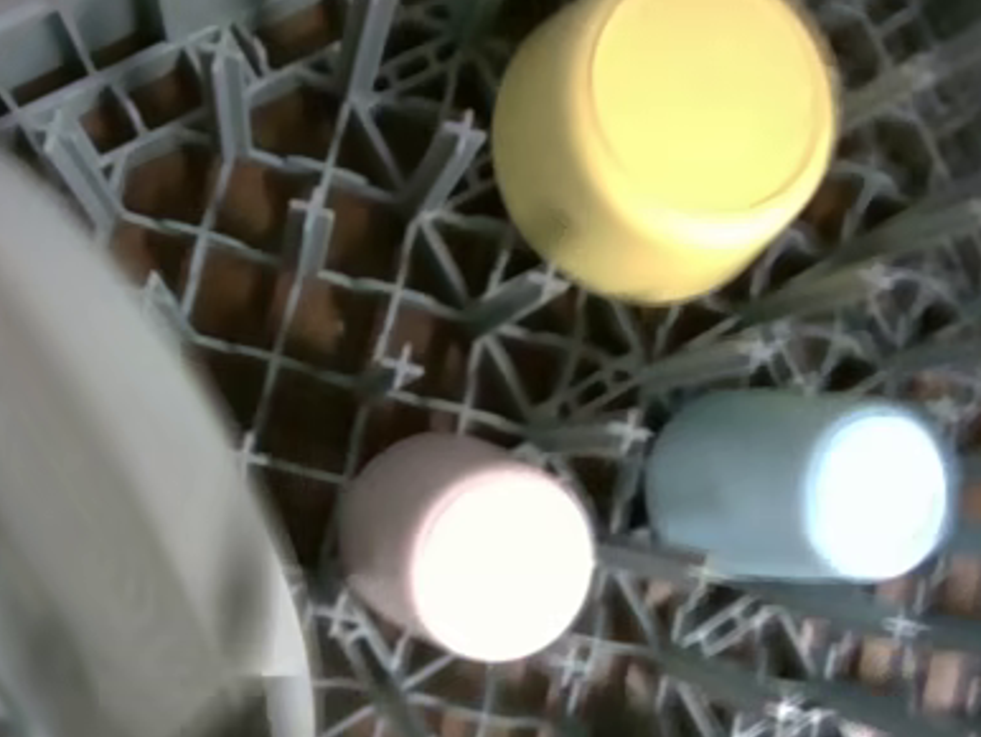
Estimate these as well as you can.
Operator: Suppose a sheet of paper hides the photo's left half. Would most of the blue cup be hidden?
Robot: No
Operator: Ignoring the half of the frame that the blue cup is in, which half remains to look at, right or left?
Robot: Left
